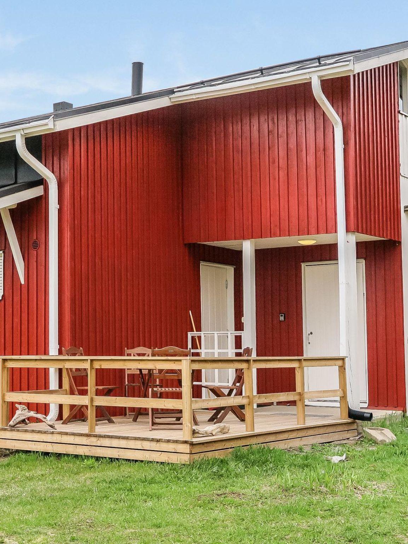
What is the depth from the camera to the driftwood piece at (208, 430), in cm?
785.2
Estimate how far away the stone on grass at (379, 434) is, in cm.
898.4
